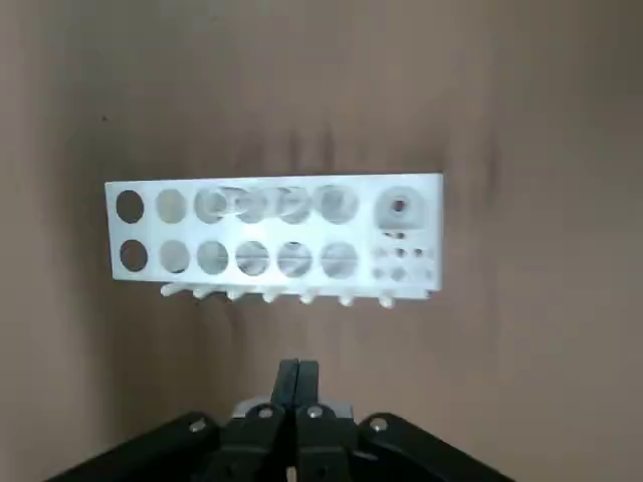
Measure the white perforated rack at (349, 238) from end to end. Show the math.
True size ≈ 22.1 cm
Opposite edges: (111, 246), (441, 239)
Size in the image = √((441 - 111)² + (246 - 239)²) = 330 px
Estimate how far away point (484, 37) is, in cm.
29.1
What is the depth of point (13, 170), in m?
0.39
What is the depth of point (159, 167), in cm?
35.9
